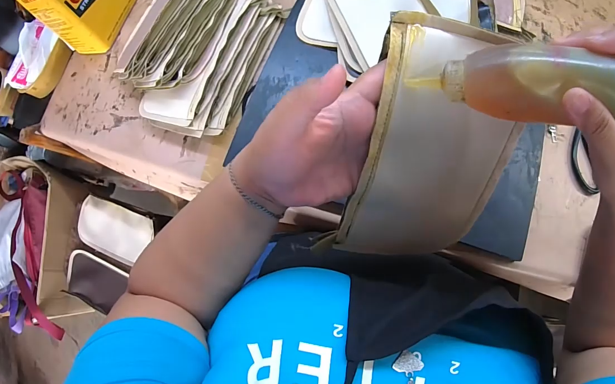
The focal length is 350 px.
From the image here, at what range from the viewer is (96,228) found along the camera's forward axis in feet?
2.195

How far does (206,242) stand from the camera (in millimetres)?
272

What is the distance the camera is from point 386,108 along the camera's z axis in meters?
0.224

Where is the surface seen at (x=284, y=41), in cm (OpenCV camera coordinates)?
(-3.6, -21.7, 46.3)

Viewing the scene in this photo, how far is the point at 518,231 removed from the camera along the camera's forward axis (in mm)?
374

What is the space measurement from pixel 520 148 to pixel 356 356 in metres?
0.350

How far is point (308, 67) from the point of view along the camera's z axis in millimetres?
450

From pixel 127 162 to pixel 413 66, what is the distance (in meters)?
0.476

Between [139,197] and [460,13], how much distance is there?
130.2 cm

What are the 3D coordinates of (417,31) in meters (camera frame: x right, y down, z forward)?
(0.071, -0.107, 0.203)

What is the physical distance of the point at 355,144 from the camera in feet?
0.791

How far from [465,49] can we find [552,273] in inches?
13.77

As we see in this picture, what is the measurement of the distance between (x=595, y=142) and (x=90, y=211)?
0.853 m

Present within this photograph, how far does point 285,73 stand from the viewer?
453 mm

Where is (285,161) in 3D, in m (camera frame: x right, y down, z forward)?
(-0.014, -0.020, 0.223)

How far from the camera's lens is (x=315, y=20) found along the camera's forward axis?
17.89 inches

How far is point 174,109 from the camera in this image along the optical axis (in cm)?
45.1

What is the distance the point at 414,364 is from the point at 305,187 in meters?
0.157
